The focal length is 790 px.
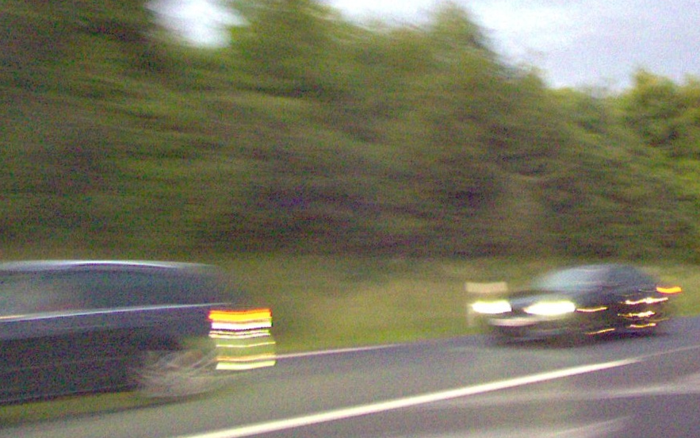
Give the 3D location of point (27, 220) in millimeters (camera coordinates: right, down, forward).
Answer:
(-6480, 37, 16654)

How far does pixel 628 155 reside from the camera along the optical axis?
33.7m

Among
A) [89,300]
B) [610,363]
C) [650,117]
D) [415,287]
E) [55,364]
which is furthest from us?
[650,117]

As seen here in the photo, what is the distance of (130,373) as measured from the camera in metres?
8.02

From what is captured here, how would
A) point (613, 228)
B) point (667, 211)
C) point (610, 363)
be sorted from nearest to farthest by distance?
point (610, 363) < point (613, 228) < point (667, 211)

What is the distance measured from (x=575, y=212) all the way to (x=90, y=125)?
18.2m

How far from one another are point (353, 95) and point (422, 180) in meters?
3.34

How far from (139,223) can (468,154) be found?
1116cm

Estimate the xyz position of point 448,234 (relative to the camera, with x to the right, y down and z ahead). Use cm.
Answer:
(336, 52, 2654)

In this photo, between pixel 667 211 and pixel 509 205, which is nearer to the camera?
pixel 509 205

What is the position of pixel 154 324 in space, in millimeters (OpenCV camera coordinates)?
(-1969, 1036, 8215)

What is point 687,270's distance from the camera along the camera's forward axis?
111 ft

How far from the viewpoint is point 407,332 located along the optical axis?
16310 mm

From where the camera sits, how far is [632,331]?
16247mm

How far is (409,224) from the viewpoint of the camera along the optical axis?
71.0ft

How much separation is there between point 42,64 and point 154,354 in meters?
13.0

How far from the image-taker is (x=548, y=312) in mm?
13318

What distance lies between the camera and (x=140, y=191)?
60.0ft

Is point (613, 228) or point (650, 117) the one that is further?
point (650, 117)

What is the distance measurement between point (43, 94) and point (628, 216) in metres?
23.0

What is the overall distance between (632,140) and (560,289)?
2568 centimetres

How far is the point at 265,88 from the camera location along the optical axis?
23561mm
